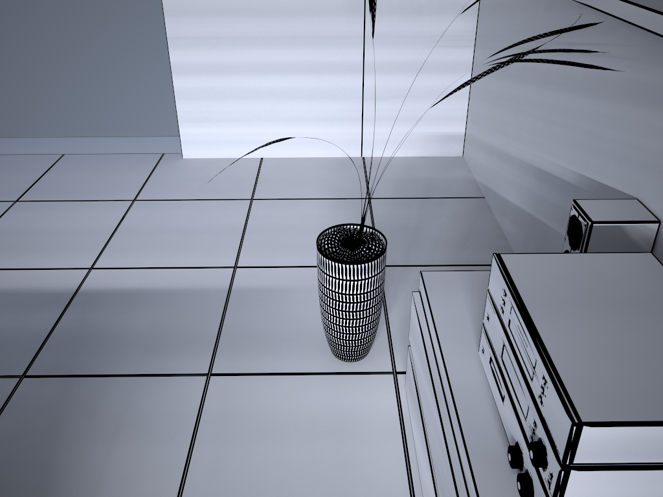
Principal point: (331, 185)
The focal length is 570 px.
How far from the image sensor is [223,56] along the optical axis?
10.3ft

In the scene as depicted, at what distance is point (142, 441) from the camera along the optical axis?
1.63 metres

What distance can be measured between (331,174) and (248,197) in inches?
19.9

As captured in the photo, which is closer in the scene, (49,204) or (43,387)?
(43,387)

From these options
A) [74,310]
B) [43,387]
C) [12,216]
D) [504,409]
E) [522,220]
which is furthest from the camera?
[12,216]

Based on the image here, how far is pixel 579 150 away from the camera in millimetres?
1834

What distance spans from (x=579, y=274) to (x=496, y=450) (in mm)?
370

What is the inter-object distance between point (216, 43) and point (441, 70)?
125 centimetres

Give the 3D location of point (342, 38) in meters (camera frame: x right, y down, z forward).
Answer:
(0.06, -0.79, 3.09)

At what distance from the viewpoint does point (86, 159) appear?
3.39m

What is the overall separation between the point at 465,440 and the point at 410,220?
167cm

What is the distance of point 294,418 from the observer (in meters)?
1.70

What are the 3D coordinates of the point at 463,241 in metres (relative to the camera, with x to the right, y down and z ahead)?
(0.59, 0.25, 2.56)

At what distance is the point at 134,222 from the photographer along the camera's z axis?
2722 mm

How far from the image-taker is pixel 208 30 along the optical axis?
3.06 m

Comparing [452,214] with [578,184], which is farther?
[452,214]

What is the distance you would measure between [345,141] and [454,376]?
87.7 inches

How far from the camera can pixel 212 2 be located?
300 centimetres

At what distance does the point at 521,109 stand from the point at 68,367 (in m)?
1.96

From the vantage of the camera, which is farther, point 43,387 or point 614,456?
point 43,387

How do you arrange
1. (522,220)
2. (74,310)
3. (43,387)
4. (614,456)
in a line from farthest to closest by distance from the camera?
(522,220) > (74,310) > (43,387) > (614,456)

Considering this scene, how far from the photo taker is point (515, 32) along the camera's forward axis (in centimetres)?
245

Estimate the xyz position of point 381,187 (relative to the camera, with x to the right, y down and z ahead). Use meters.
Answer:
(0.27, 0.02, 3.04)
